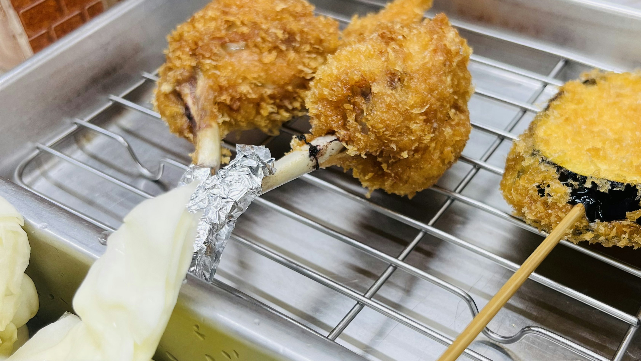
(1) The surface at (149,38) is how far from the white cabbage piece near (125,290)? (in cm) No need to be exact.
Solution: 16 centimeters
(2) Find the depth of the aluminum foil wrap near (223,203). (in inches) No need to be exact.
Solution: 10 inches
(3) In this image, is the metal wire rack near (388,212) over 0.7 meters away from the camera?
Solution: no
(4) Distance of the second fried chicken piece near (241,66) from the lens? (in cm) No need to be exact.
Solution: 30 centimeters
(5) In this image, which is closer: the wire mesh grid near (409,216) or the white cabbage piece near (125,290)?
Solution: the white cabbage piece
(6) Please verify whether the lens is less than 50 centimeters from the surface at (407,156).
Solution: yes
